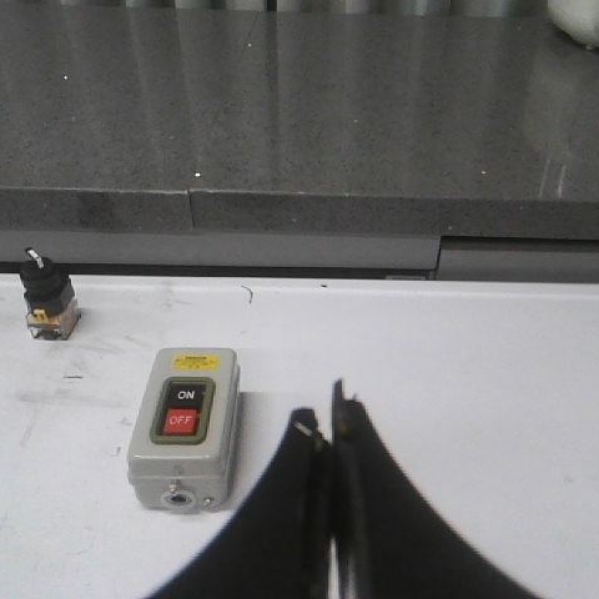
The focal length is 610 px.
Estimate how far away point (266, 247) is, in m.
0.571
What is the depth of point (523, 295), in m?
0.567
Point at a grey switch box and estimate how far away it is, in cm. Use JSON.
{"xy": [181, 448], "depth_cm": 36.0}
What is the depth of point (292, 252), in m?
0.575
